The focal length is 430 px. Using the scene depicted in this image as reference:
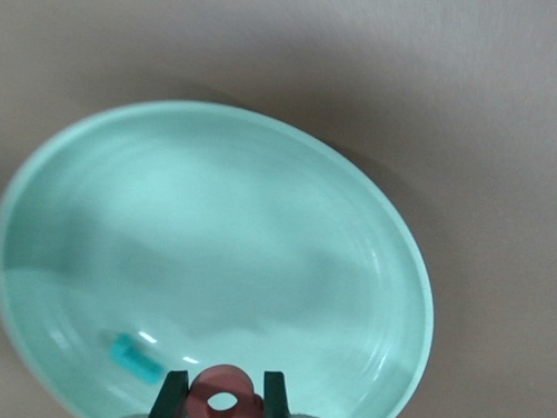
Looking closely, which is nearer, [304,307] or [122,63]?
[122,63]

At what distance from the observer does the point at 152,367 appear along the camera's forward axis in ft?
0.742

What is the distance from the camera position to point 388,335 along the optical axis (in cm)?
19.7

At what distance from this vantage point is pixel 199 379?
6.00 inches

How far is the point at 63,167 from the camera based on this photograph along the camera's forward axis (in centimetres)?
17.7

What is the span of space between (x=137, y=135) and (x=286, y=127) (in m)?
0.063

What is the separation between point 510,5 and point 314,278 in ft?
0.418

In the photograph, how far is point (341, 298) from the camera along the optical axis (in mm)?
200

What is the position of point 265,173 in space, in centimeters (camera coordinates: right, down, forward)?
(-0.6, -1.4, 18.1)

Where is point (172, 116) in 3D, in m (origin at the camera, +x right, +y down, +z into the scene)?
(-0.040, -0.035, 0.162)

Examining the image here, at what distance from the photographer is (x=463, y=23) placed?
0.523 feet

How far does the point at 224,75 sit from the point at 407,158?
8.1 cm

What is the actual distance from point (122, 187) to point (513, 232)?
0.169 meters

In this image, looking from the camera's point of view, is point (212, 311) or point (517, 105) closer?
point (517, 105)

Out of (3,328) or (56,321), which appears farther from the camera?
(3,328)

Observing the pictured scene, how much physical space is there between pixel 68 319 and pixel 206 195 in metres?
0.104

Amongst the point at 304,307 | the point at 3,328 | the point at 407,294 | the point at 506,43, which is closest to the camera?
the point at 506,43

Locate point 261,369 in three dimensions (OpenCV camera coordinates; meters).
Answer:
(-0.009, 0.084, 0.221)

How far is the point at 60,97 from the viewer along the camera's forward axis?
0.183 meters

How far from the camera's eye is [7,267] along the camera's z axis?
189 millimetres

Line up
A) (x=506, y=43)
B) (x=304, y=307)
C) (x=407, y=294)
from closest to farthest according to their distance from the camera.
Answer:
(x=506, y=43), (x=407, y=294), (x=304, y=307)

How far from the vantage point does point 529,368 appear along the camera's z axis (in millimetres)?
210

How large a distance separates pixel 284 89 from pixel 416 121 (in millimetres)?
53
